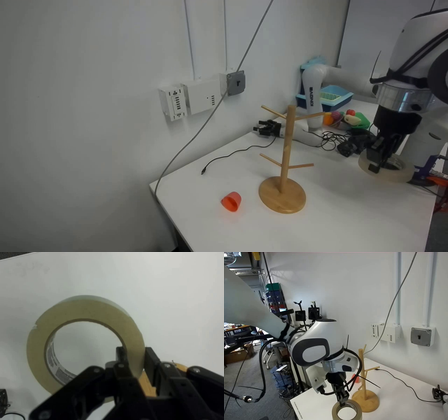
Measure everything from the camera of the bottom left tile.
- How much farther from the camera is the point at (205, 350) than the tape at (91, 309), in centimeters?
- Subtracting the depth of the tape at (91, 309) from that of the point at (205, 350) gives 25.1 centimetres.
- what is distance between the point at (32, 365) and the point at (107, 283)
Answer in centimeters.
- The point at (107, 283) lies at a distance from the point at (32, 365) of about 23.2 centimetres.
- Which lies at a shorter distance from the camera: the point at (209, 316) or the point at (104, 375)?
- Out of the point at (209, 316) and the point at (104, 375), closest to the camera is the point at (104, 375).
